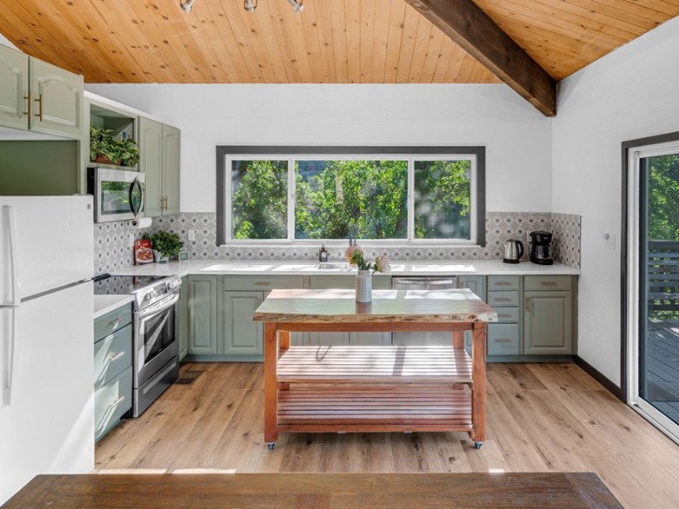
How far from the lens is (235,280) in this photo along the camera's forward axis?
15.5ft

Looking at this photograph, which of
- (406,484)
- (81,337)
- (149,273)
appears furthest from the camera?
(149,273)

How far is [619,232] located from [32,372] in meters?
3.78

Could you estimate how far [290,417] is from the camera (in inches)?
129

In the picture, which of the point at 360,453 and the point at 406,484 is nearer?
the point at 406,484

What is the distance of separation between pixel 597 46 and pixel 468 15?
1024mm

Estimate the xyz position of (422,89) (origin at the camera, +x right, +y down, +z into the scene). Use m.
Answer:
(0.84, -1.66, 5.18)

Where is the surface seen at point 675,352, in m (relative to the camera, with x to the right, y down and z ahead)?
(2.18, 0.63, 3.28)

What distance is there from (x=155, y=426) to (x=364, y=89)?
3563 mm

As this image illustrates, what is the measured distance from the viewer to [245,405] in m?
3.91

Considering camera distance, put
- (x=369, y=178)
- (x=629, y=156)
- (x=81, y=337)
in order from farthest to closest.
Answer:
(x=369, y=178)
(x=629, y=156)
(x=81, y=337)

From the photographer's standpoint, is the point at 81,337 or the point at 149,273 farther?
the point at 149,273

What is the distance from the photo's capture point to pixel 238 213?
550 centimetres

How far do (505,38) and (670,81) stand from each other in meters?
1.38

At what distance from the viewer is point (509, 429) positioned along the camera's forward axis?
3401 millimetres

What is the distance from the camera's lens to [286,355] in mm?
3610

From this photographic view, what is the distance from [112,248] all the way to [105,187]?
3.19 ft

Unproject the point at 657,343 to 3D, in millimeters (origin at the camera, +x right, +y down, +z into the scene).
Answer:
(2179, 611, 3471)

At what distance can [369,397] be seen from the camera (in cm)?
346

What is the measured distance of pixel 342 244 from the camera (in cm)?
543

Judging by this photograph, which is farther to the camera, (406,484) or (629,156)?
(629,156)

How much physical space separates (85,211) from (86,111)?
1.09m

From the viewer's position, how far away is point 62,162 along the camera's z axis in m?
3.33
